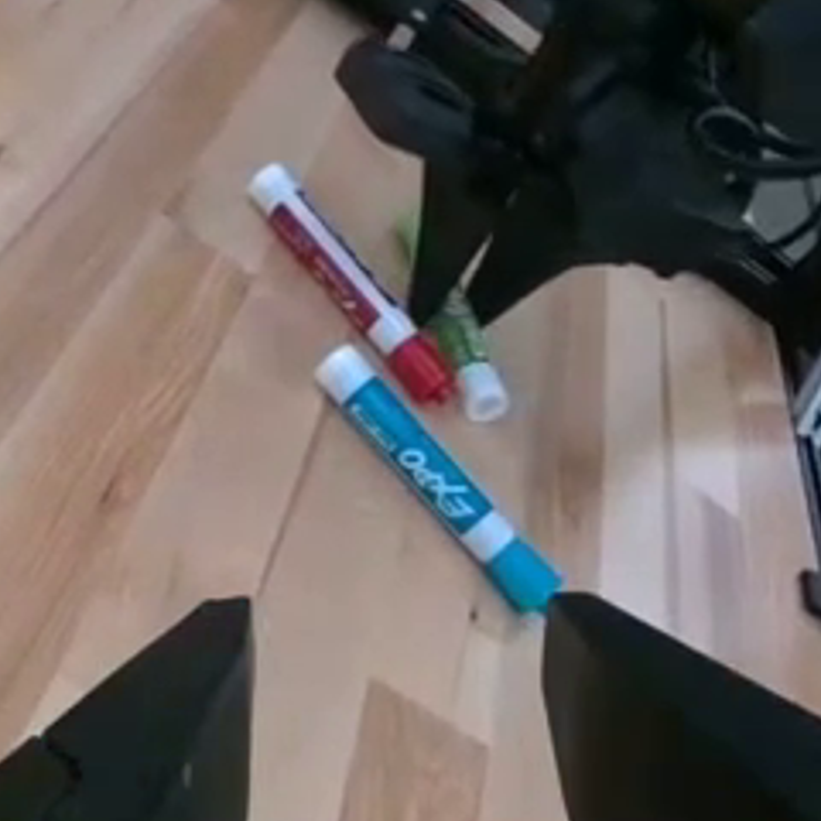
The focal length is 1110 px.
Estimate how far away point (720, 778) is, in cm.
7.2
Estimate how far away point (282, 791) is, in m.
0.302
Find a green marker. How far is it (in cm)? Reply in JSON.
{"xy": [456, 333], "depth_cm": 46.9}
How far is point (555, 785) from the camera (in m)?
0.361
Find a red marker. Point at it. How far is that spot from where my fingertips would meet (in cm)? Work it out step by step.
Where the fingertips would meet: pixel (411, 652), depth: about 11.0 cm
Red marker: pixel (306, 230), depth: about 45.3 cm
Ahead = object depth - fingertip depth = 45.3 - 11.0 = 34.3 cm
Right of the fingertips: about -1.1 cm
Down from the fingertips: about -11.2 cm
Straight-line distance = sqrt(ahead^2 + right^2 + down^2) = sqrt(34.3^2 + (-1.1)^2 + (-11.2)^2) = 36.1 cm
